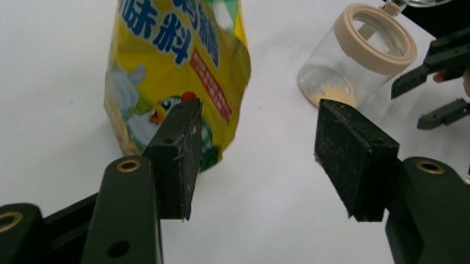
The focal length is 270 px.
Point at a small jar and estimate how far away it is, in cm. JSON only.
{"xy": [364, 51], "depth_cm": 23.2}
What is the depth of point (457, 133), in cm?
35.5
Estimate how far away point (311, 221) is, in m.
0.236
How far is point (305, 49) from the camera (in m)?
0.353
